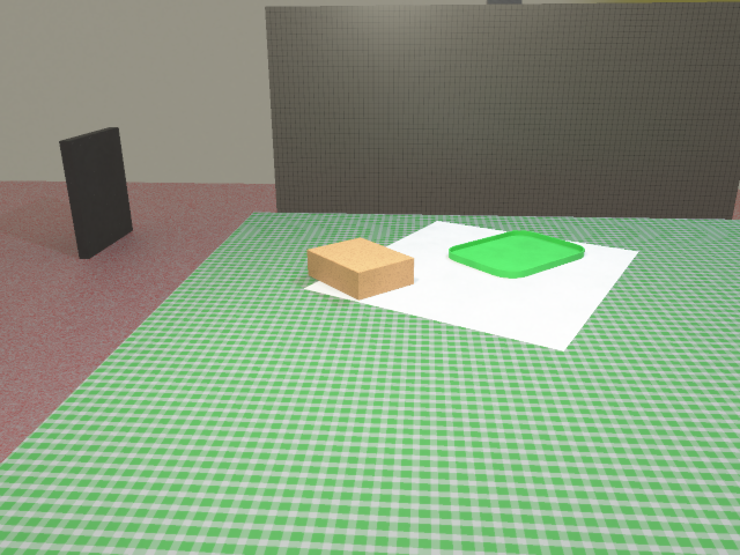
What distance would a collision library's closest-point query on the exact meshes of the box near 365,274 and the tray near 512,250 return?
4.6 inches
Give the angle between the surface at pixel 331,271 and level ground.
90°
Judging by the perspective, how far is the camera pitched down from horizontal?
20°
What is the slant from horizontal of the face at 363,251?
0°
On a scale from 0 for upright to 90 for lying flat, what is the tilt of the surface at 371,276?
0°
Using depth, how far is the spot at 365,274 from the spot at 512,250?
12.3 inches
